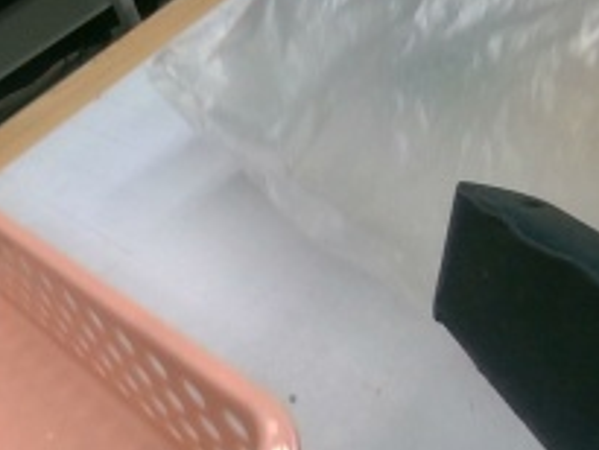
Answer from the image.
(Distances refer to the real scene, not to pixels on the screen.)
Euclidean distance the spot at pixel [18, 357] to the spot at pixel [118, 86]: 24 cm
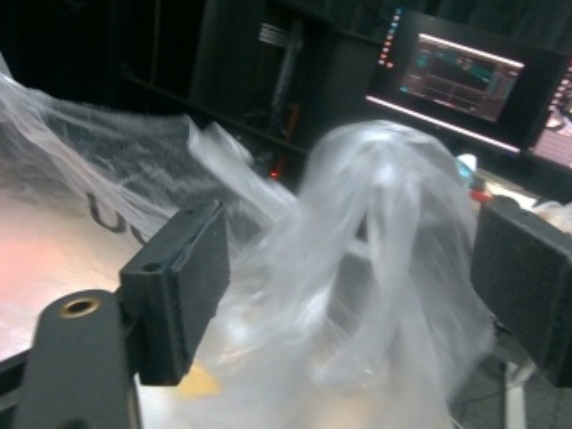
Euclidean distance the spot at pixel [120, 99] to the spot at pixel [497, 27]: 154 cm
